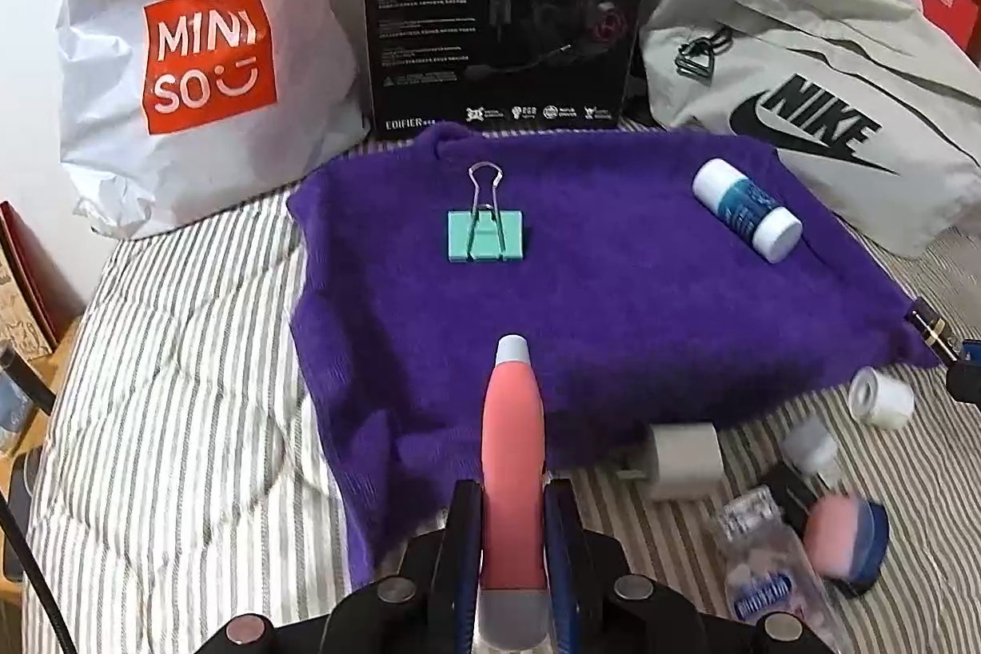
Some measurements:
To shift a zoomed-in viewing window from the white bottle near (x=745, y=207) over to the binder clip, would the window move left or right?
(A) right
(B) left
B

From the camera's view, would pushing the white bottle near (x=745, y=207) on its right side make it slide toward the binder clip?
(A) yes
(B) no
A

